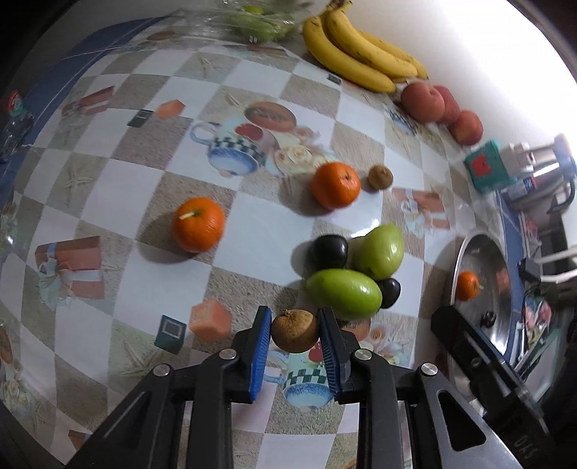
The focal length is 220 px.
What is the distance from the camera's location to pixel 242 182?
16.9 centimetres

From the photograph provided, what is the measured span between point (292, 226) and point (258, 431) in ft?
0.559

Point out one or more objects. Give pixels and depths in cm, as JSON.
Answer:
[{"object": "small round brown fruit", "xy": [295, 331], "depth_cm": 10.7}]

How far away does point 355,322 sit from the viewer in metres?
0.175

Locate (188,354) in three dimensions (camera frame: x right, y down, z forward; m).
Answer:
(-0.073, 0.070, 0.132)

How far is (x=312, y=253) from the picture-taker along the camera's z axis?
0.539 feet

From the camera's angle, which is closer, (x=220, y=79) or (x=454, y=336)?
(x=454, y=336)

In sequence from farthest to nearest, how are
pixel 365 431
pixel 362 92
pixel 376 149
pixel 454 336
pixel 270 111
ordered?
pixel 362 92 → pixel 376 149 → pixel 270 111 → pixel 454 336 → pixel 365 431

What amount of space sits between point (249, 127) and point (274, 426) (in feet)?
0.854

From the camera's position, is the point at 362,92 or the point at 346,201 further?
the point at 362,92

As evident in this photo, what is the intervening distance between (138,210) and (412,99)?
371mm

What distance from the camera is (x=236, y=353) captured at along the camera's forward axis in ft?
0.248

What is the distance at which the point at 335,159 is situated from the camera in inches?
7.83

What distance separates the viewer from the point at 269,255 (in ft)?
0.539

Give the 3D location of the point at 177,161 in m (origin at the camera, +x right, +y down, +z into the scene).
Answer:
(-0.096, -0.078, 0.156)

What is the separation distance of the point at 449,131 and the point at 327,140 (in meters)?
0.329

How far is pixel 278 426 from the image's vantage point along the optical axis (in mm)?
138

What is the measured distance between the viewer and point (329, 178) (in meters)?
0.157
